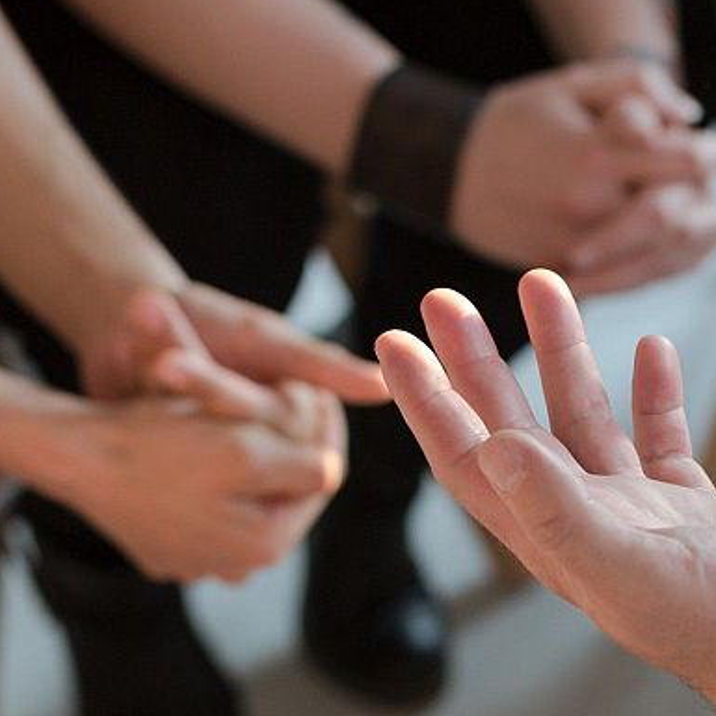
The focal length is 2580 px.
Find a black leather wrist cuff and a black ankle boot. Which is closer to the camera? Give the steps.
Black leather wrist cuff: at (413, 144), depth ≈ 134.2 cm
Black ankle boot: at (149, 687), depth ≈ 152.3 cm
Comparison: 134.2 < 152.3
Closer to the camera: black leather wrist cuff
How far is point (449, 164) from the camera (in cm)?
133.9
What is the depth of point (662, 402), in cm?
104.9
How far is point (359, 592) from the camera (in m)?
1.586
